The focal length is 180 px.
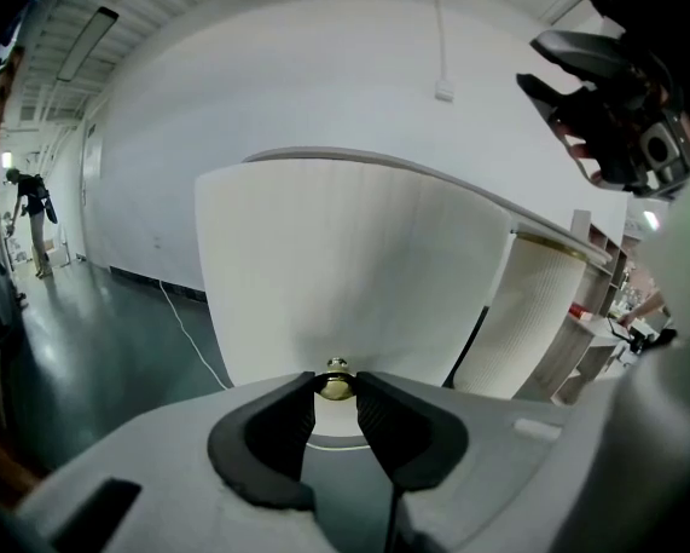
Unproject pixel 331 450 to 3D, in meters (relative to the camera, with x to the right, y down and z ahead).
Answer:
(-0.040, 0.593, 0.470)

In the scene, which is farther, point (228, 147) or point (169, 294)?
point (169, 294)

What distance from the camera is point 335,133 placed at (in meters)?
0.732

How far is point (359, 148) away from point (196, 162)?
96.5 centimetres

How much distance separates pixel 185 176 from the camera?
844mm

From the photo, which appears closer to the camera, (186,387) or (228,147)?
(186,387)

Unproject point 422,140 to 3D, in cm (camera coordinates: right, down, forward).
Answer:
(35.8, -62.5, 70.5)

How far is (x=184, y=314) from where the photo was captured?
38.77 inches

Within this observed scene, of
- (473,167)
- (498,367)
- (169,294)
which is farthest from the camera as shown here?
(169,294)

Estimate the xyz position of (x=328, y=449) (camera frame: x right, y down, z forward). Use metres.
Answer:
(-0.053, 0.589, 0.472)

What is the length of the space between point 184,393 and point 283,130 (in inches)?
50.87

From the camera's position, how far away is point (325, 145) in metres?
0.755

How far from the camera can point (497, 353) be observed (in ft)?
1.811

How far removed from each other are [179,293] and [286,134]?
4.609ft

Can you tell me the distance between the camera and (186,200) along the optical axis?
896 mm

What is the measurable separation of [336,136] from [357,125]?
0.353 feet

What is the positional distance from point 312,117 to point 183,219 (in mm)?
1017

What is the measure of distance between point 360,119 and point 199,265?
1.291 meters

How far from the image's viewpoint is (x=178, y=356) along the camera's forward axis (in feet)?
2.257

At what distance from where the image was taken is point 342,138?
2.419 feet

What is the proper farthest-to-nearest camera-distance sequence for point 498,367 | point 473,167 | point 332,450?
point 473,167 > point 498,367 > point 332,450

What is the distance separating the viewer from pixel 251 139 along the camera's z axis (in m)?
0.762
